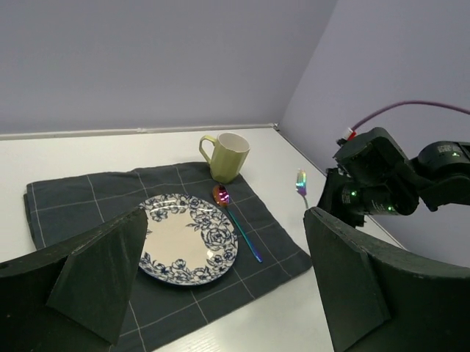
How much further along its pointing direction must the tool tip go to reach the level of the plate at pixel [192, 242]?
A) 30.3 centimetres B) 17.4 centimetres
B
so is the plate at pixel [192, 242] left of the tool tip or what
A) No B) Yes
B
